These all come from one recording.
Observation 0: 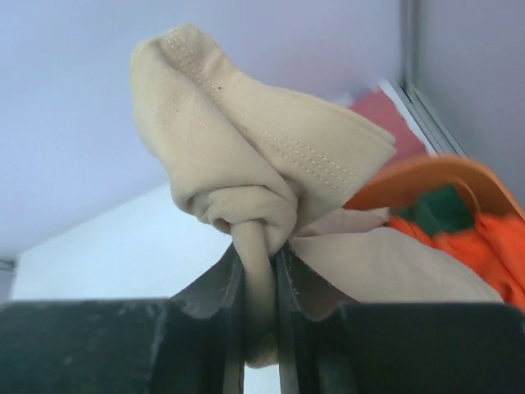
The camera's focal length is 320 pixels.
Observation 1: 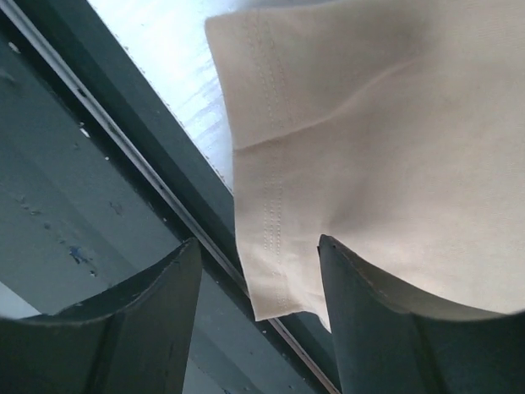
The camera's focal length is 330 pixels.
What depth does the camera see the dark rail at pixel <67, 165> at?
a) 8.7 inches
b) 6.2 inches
b
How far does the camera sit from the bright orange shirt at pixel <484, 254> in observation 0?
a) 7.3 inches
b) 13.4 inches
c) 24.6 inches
b
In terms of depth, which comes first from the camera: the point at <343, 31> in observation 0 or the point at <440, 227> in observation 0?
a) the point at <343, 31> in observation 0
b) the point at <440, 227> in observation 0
b
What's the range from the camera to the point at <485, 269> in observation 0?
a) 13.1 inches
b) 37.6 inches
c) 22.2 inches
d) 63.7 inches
a
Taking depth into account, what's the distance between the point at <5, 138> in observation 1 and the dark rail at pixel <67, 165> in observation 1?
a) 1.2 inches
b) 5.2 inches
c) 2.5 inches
a
